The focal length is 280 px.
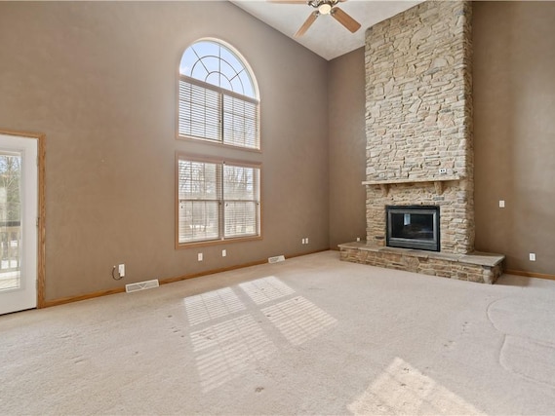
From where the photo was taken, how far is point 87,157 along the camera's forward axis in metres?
3.53

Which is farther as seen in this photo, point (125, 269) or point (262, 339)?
point (125, 269)

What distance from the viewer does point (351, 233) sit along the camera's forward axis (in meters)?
6.92

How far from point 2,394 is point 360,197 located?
638 centimetres

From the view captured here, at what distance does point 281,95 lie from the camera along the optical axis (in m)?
6.07

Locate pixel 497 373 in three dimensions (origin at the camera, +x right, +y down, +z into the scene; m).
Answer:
(1.53, 1.15, 2.00)

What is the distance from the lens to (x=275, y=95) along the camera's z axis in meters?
5.95

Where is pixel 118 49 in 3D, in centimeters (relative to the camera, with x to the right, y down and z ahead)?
(-215, -214, 379)

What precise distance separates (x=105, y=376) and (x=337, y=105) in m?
6.94

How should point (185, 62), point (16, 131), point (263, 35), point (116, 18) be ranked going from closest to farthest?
point (16, 131) → point (116, 18) → point (185, 62) → point (263, 35)

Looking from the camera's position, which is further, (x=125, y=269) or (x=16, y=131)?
(x=125, y=269)

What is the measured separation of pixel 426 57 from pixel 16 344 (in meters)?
6.97

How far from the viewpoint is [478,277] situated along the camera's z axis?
430 cm

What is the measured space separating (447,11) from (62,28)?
5909 millimetres

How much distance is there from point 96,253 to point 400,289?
13.4 ft

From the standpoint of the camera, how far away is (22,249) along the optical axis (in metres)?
3.13

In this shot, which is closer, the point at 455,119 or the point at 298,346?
the point at 298,346

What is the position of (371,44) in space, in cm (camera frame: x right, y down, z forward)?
(197, -345, 603)

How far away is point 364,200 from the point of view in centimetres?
670

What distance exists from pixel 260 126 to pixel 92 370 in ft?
15.4

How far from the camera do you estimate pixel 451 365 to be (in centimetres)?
210

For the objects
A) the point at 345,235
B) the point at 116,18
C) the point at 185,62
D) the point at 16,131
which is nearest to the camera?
the point at 16,131

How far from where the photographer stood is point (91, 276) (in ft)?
11.7
